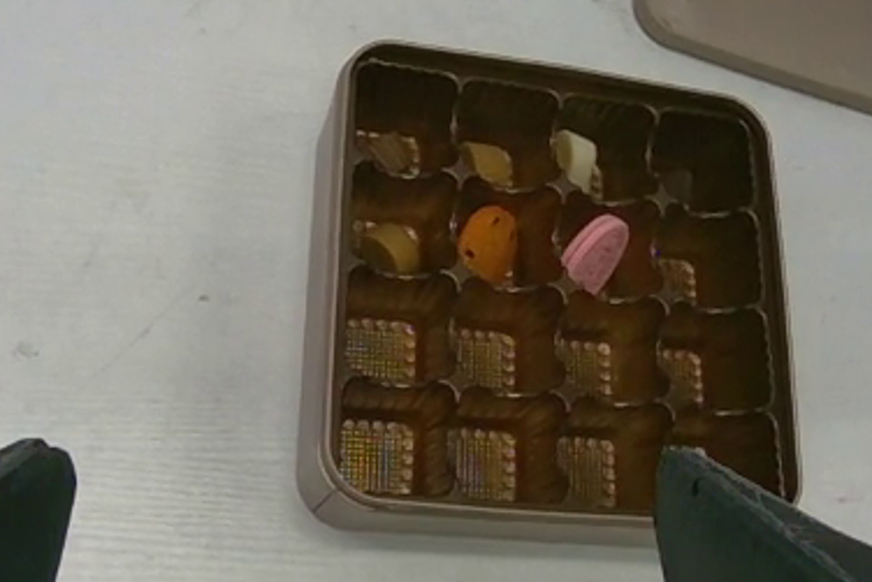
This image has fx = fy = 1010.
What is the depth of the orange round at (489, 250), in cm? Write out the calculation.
Physical span ≈ 3.1 cm
Edges: (489, 205), (489, 281)
Apparent span = 281 - 205 = 76 px
Depth = focal length · physical span / apparent span = 1010 · 3.1 / 76 = 41.2 cm
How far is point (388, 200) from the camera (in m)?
0.41
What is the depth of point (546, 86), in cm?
40.8
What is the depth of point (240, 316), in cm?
40.6
